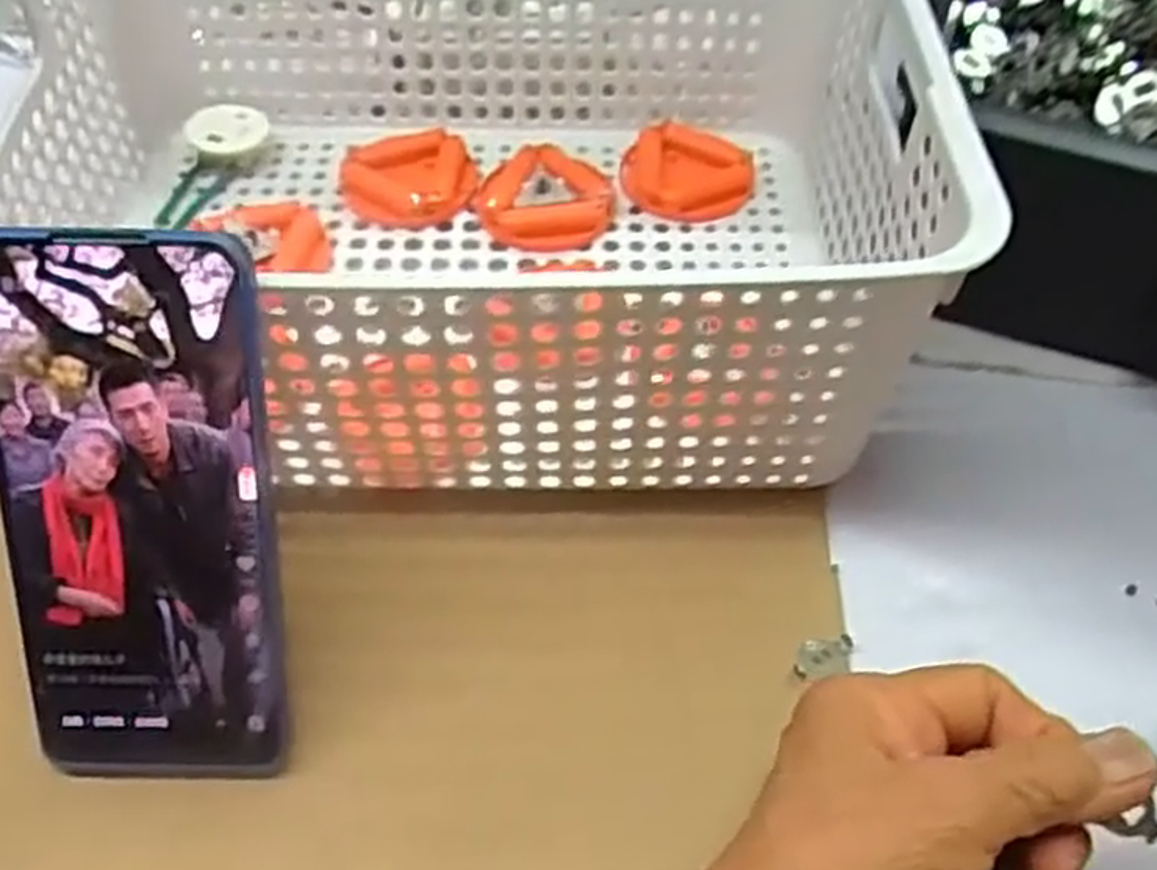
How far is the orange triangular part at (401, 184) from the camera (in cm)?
50.9
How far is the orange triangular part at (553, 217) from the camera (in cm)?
50.3
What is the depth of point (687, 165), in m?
0.514
